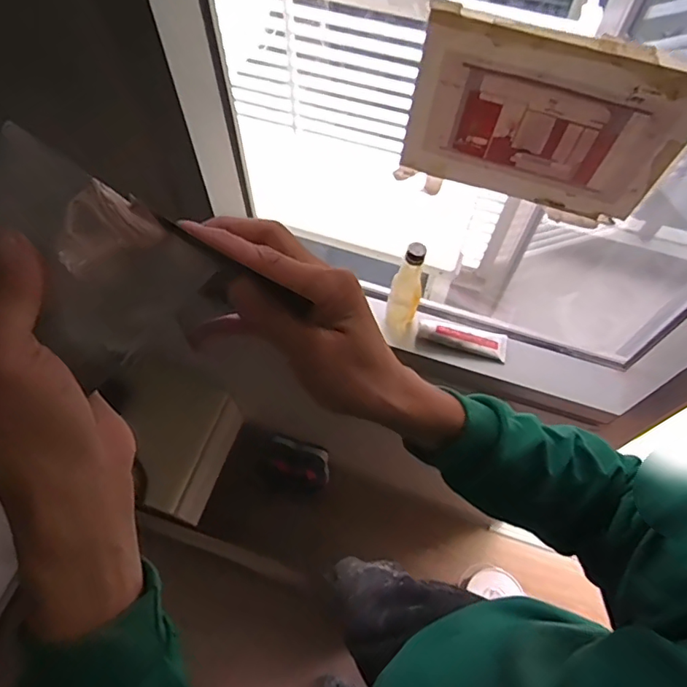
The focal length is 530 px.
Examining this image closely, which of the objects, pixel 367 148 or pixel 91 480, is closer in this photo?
pixel 91 480

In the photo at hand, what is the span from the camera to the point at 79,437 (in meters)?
0.223

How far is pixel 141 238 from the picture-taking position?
10.00 inches

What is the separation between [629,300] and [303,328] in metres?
1.766

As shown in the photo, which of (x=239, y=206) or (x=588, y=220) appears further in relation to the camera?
(x=239, y=206)

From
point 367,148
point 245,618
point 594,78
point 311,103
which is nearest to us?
point 594,78

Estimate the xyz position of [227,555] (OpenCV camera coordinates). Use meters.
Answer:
(-0.320, 0.583, 1.460)

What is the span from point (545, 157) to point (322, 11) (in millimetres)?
1240

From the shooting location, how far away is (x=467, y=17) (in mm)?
530

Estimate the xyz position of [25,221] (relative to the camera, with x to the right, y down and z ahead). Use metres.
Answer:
(-0.148, -0.057, 0.246)

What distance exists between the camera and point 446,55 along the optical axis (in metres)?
0.569

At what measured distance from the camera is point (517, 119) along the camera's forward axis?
60.1cm

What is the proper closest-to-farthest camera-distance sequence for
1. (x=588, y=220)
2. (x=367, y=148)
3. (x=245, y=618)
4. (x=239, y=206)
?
(x=588, y=220), (x=239, y=206), (x=245, y=618), (x=367, y=148)

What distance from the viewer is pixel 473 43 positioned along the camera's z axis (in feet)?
1.799

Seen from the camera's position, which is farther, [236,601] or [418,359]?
[236,601]

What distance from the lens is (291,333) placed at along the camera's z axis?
0.929 feet

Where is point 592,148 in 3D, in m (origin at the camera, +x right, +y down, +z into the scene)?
(0.283, -0.222, 0.603)

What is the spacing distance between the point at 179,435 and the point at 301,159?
3.925ft

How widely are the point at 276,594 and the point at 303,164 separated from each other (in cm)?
155.7

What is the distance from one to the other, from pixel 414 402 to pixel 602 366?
762mm

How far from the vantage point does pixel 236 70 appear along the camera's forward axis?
5.936 feet

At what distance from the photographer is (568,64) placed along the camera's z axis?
54.1cm

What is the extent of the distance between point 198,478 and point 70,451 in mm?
1406
